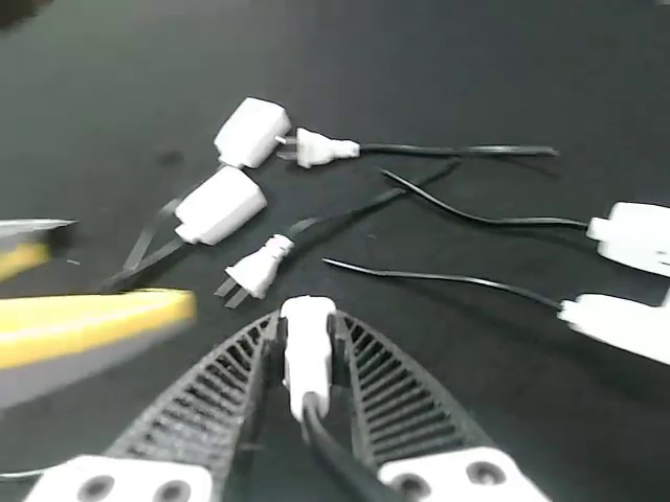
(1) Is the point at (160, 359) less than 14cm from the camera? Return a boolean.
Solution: false
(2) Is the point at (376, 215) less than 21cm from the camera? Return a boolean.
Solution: false
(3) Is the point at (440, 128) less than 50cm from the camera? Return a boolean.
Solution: true
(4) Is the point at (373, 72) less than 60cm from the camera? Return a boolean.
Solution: true
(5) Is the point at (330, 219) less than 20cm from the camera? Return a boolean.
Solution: false
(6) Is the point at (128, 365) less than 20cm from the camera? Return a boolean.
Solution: false
